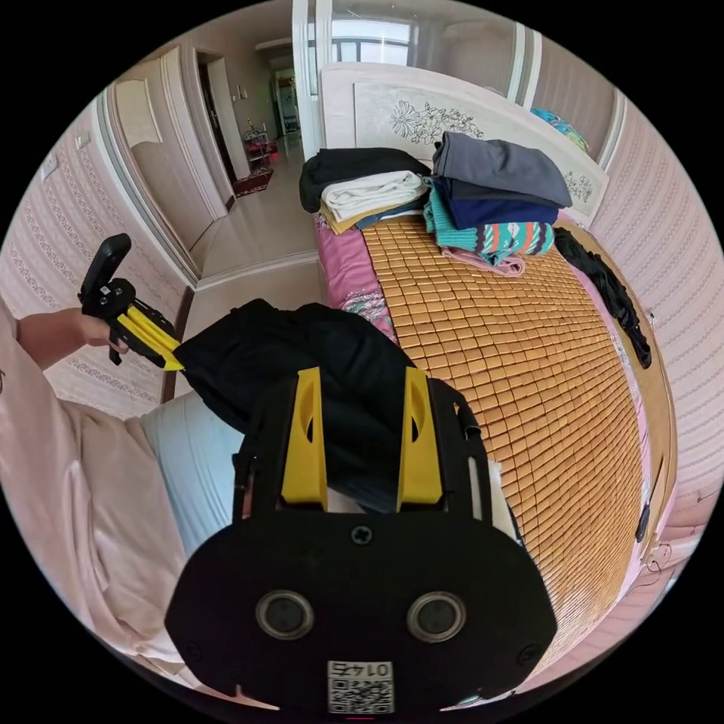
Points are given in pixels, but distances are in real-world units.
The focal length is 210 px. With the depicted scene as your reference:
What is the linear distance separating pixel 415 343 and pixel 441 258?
293mm

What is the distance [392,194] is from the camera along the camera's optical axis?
0.458 metres

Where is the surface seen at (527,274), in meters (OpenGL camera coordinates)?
(0.522, 0.304, -0.509)

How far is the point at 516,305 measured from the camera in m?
0.460

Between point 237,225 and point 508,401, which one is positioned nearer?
point 508,401

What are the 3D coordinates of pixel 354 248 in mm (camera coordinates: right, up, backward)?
(-22, 330, -521)

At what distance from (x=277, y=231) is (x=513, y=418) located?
1.838 m

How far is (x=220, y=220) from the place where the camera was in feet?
5.087

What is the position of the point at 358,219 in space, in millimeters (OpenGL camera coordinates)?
(-12, 427, -510)

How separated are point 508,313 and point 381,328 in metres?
0.337

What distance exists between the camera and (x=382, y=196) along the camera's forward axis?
0.457 metres

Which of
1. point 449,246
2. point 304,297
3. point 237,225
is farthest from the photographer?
point 237,225

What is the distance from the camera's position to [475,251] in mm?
434

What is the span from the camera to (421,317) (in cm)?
42.9

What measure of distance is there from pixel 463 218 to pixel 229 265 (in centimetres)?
155.2

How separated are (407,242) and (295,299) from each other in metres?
0.773

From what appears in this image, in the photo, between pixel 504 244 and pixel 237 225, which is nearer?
pixel 504 244

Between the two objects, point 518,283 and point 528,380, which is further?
point 518,283

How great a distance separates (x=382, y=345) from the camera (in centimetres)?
37.6

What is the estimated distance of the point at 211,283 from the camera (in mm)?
1209

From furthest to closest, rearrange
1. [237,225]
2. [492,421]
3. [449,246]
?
[237,225] > [449,246] > [492,421]

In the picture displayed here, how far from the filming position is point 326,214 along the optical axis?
0.540m

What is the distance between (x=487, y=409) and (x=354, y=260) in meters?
0.464
